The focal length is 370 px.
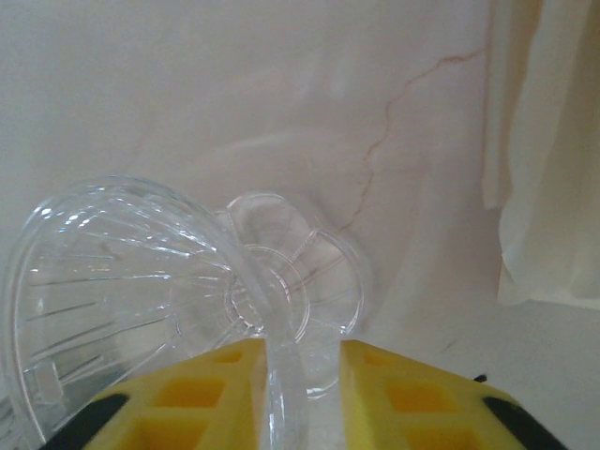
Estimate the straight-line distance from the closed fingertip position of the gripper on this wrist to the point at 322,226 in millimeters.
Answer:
74

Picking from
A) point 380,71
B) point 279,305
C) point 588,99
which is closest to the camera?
point 588,99

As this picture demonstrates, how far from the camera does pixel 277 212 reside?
0.167 m

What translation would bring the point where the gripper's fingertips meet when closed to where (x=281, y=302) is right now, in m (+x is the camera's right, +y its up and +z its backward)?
(-0.009, -0.002, -0.074)

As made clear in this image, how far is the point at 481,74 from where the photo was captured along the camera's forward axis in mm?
130

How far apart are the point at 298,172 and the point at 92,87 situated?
5.38 inches

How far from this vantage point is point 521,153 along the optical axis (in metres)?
0.127

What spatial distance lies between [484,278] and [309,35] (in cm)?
11.9

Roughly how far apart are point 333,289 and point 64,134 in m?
0.186

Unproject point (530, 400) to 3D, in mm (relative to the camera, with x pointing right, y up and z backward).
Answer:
(84, -64, -133)

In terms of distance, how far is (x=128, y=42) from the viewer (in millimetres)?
193

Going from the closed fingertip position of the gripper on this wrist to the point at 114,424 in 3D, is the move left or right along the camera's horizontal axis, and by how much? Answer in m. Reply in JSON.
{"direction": "left", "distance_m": 0.029}

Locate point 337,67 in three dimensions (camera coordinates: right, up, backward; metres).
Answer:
(0.016, 0.064, -0.150)

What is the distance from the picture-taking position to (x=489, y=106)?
0.130m

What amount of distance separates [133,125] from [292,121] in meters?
0.094

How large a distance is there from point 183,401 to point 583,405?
13.6 centimetres

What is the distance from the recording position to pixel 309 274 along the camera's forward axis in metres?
0.163

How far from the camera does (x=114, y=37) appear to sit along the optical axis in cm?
19.7

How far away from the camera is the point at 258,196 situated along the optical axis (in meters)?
0.170

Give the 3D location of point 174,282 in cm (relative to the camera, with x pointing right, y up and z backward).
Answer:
(-5.7, -2.7, -17.1)

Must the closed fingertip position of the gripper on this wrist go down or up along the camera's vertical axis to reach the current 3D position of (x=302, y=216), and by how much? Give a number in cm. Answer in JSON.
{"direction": "up", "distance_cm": 3.8}

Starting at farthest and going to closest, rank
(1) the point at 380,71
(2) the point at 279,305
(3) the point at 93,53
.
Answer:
(3) the point at 93,53, (2) the point at 279,305, (1) the point at 380,71

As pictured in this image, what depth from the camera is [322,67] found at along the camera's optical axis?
0.501 ft

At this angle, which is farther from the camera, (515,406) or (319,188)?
(319,188)

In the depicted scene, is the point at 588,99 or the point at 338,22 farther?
the point at 338,22

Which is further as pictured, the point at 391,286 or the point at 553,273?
the point at 391,286

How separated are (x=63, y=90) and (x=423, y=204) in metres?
0.214
